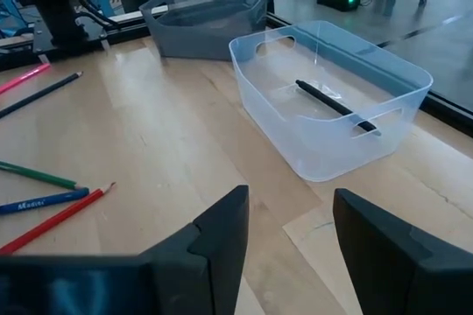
(1) If you ran np.fliplr on the photo, which side would the blue crayon at pixel x=54, y=199 appear on, right or left?
Solution: Right
(2) From the camera's view, to sweep the green stick at pixel x=29, y=173 away from the gripper, do you sweep to the left?
Solution: Yes
(3) Would a gripper nudging the blue crayon at pixel x=54, y=199 straight to the image's vertical midline push it left or right?
Solution: Right
